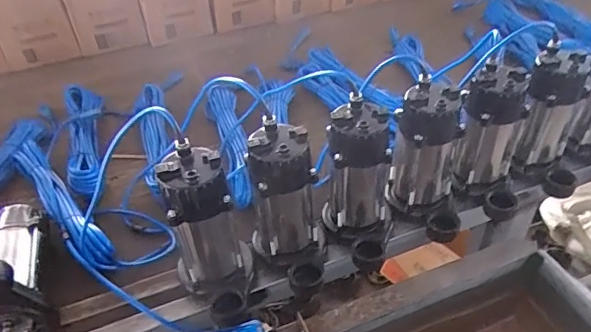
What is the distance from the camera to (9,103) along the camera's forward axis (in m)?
1.249

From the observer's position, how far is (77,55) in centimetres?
131.6

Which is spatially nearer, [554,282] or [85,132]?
[554,282]

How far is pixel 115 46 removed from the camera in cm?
136.7

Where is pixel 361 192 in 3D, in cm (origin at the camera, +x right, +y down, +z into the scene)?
(11.4, 4.6, 83.9)

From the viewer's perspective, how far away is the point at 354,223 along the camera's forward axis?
2.747 ft

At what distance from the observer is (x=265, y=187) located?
0.691 meters

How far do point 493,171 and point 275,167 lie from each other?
426 mm

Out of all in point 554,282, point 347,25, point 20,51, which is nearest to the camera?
point 554,282

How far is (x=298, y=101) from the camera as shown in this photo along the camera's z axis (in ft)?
3.687

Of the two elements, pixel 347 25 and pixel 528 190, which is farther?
pixel 347 25

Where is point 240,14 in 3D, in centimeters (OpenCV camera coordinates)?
(-14.6, -41.2, 137.9)

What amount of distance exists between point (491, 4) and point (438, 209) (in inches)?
32.44

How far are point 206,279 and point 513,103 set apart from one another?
553 millimetres

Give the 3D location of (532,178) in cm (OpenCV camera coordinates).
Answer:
(43.7, 2.3, 89.4)

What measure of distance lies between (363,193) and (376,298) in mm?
176

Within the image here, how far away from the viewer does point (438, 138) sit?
2.523 ft

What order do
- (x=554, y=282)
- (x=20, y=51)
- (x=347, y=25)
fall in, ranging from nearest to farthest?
(x=554, y=282), (x=20, y=51), (x=347, y=25)

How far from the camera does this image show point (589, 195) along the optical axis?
1.677 m

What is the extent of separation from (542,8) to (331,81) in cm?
69.2

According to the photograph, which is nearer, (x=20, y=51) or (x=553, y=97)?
(x=553, y=97)

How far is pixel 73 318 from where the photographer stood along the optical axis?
752 mm

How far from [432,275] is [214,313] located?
0.354 meters
